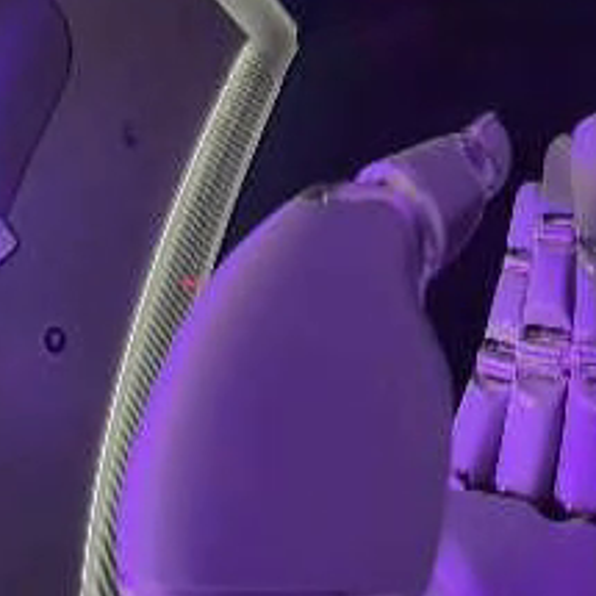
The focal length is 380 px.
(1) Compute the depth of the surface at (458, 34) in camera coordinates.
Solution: The surface at (458, 34) sits about 98 cm away.
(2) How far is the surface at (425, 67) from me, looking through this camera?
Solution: Approximately 105 cm.
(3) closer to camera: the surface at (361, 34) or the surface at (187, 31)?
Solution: It's the surface at (361, 34).
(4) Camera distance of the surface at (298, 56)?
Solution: Close to 183 cm.
